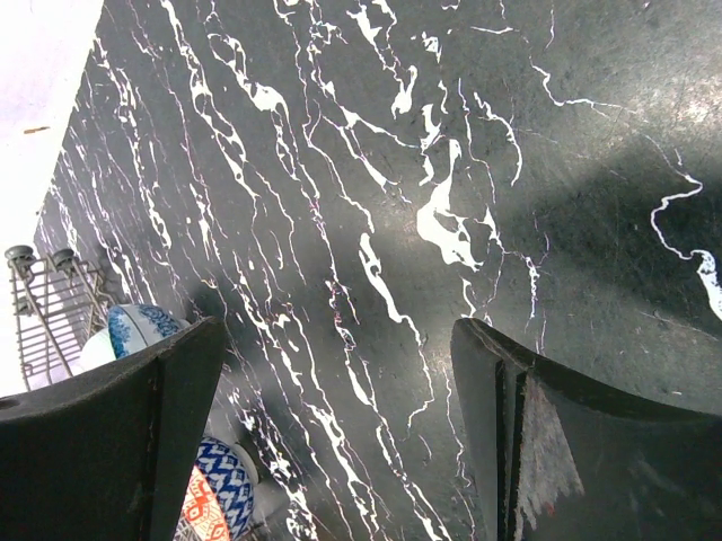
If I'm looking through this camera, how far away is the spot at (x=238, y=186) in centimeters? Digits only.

31.2

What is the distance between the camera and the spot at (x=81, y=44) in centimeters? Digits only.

42.0

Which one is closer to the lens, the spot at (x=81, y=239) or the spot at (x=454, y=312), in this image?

spot at (x=454, y=312)

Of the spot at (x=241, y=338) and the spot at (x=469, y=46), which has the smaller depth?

spot at (x=469, y=46)

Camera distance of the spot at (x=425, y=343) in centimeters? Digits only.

23.6

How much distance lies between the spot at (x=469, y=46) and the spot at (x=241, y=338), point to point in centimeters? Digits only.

28.8

